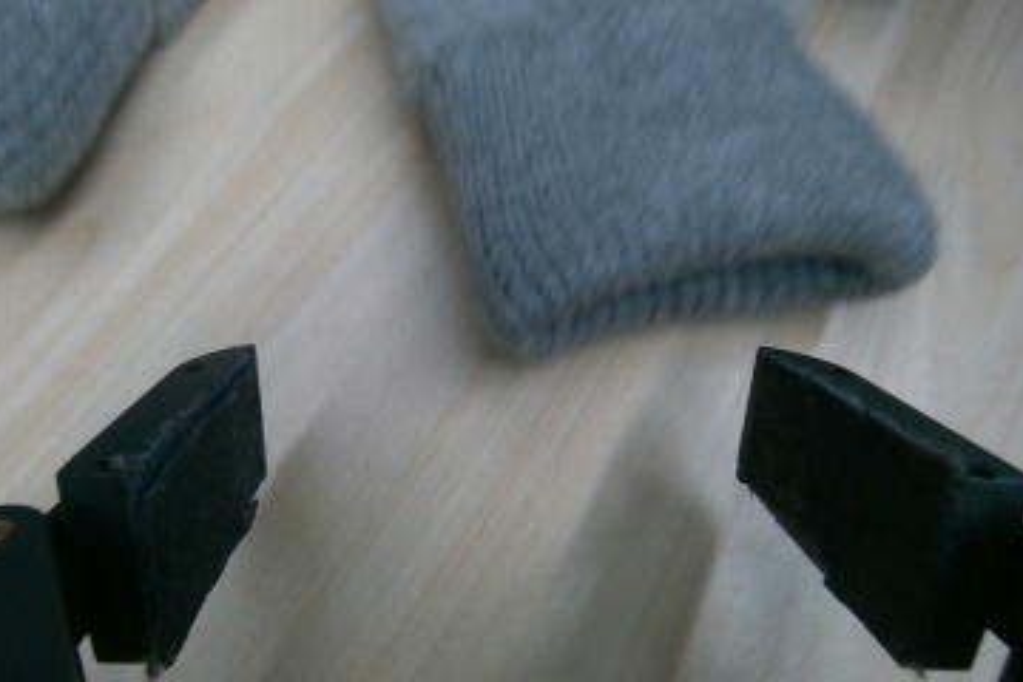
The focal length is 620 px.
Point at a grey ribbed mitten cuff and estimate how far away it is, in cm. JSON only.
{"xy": [680, 186], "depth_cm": 11.5}
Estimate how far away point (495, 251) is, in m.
0.115
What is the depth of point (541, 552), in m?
0.108
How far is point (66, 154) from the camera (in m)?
0.124
